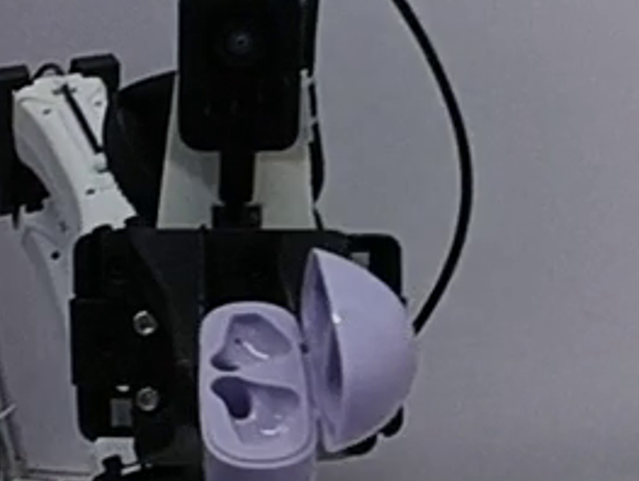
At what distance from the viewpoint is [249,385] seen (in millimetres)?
155

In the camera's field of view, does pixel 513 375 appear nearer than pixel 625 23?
No

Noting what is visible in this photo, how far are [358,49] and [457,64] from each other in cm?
8.4

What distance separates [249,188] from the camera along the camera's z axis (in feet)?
0.835

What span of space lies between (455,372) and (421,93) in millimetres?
253

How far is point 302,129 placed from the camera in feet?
0.820

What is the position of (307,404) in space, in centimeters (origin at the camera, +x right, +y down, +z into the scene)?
(-0.2, 3.0, 15.1)

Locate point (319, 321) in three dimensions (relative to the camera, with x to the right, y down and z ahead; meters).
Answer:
(0.000, 0.016, 0.164)

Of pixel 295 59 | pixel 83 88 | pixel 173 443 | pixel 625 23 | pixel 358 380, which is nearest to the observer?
pixel 358 380

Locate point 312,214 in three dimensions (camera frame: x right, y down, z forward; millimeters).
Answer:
(-2, -8, 266)

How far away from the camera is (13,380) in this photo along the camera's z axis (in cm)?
81.5

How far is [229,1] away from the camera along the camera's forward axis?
8.86 inches

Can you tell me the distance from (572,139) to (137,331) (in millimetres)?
530

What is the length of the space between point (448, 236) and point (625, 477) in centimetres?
29.7

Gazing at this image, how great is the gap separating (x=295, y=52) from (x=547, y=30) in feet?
1.578

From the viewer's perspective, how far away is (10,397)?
32.29 inches

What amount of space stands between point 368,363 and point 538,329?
0.612 metres

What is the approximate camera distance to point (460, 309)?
0.731 m

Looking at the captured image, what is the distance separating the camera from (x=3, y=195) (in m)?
0.559

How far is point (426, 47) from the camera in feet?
2.168

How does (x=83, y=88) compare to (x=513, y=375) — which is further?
(x=513, y=375)

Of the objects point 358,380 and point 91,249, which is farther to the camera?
point 91,249

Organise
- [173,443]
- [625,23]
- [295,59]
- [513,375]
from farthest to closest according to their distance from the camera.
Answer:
1. [513,375]
2. [625,23]
3. [295,59]
4. [173,443]
